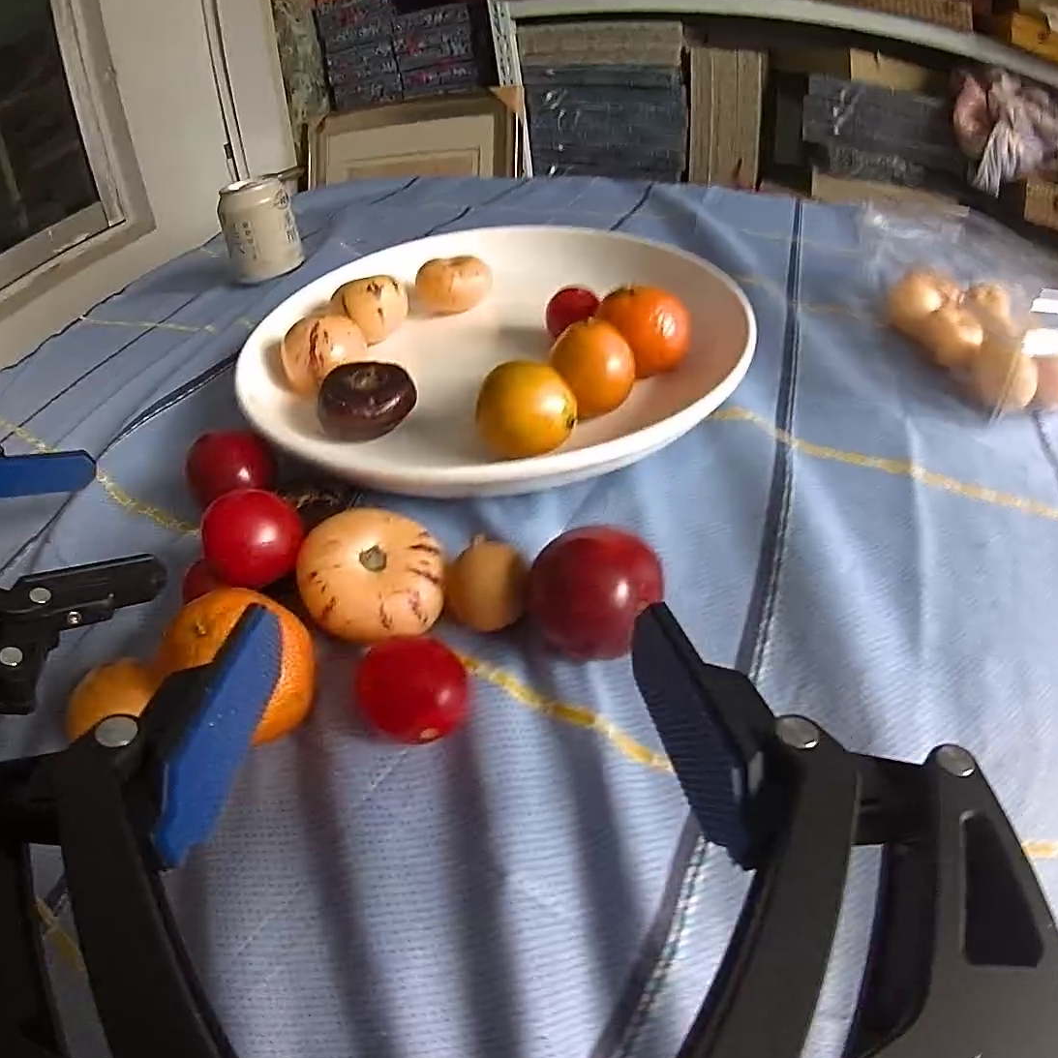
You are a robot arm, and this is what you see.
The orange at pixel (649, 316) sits 24.6 centimetres from the camera.
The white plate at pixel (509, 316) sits 33.9 centimetres from the camera.
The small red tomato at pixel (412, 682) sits 14.5 centimetres from the camera.
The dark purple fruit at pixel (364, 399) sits 25.0 centimetres from the camera.
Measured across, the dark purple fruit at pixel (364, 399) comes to 4.3 centimetres.
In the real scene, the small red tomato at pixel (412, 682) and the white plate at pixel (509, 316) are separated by 24.4 centimetres, point to point.
